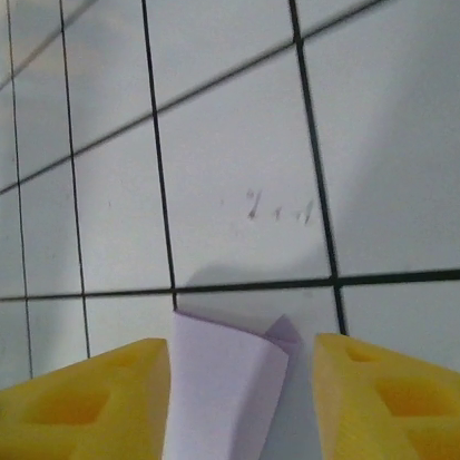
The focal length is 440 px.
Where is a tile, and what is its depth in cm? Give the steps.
Location: (124, 248)
Endpoints: (113, 139), (127, 289)
Apparent span = sqrt((127 - 113)**2 + (289 - 139)**2) = 151 px
Actual span ~ 9.4 cm
Distance = focal length * actual span / apparent span = 440 * 9.4 / 151 = 27.4 cm
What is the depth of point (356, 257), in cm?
16.5
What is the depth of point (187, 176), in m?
0.232
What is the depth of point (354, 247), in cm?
16.6
